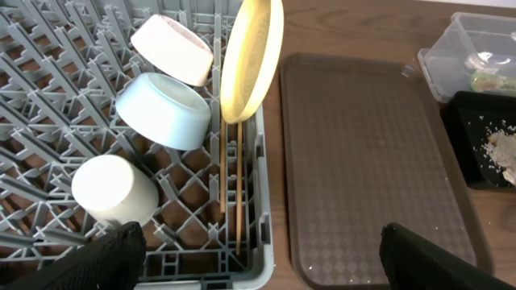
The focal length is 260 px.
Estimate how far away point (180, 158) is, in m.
0.37
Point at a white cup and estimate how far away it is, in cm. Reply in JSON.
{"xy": [113, 191], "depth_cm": 25.6}
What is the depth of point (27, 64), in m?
0.42
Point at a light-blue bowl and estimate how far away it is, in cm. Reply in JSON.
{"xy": [165, 110], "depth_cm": 29.1}
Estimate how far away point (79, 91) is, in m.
0.40
